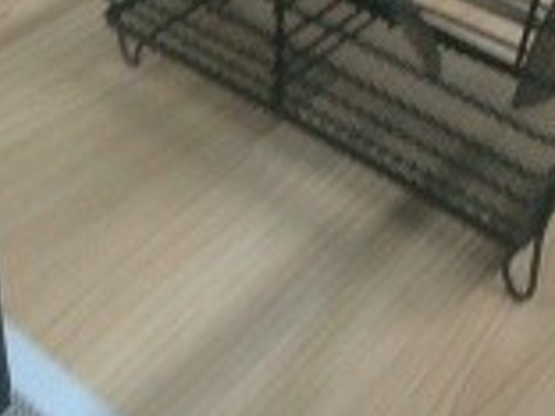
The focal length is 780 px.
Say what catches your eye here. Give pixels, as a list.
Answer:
- basket (378, 30)

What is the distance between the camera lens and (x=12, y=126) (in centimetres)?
33.1

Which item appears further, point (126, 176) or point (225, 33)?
point (225, 33)

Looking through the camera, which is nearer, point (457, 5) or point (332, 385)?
point (332, 385)

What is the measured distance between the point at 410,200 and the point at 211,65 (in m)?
0.116

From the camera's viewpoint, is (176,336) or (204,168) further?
(204,168)

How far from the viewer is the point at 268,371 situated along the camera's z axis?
9.99 inches

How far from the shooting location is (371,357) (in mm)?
257

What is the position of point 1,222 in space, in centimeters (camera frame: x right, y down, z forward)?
(-10.5, 0.6, 29.7)

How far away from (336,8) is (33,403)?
0.774ft

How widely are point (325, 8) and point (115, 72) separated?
106 mm

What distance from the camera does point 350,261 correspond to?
283 millimetres

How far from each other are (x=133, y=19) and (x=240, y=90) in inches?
3.08

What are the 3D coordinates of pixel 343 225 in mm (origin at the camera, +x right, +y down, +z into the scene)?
(25, 7, 295)

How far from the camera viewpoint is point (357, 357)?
0.257 meters

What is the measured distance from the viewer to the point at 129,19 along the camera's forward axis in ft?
1.251

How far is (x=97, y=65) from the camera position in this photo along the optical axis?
0.358m

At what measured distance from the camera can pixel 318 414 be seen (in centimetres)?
24.3
